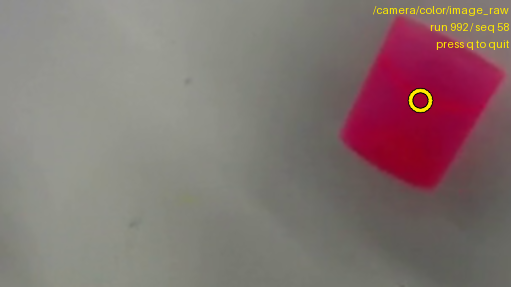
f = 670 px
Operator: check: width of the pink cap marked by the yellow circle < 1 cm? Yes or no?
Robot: no
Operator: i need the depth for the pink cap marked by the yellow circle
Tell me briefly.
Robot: Around 14 cm.
